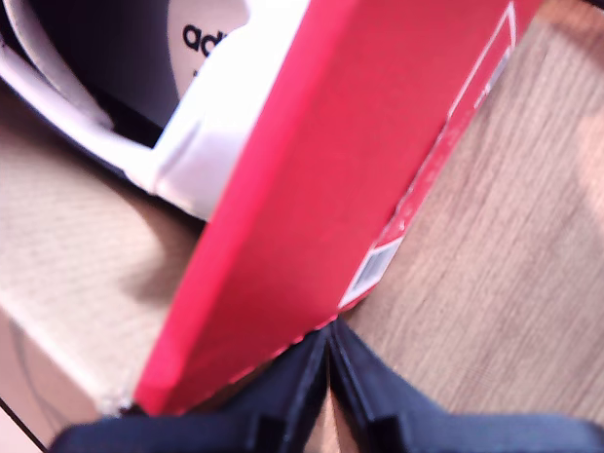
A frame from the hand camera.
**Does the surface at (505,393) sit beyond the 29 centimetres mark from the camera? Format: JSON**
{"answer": false}

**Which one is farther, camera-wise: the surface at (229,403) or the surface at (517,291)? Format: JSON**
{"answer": "surface at (517,291)"}

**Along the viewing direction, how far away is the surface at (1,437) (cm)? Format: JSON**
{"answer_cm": 23.6}

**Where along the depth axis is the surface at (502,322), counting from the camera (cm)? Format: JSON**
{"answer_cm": 12.1}

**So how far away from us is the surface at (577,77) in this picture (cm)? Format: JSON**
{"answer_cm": 10.8}

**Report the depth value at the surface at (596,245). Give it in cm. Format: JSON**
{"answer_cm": 10.9}

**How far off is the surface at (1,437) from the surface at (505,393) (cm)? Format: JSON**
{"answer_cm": 25.4}

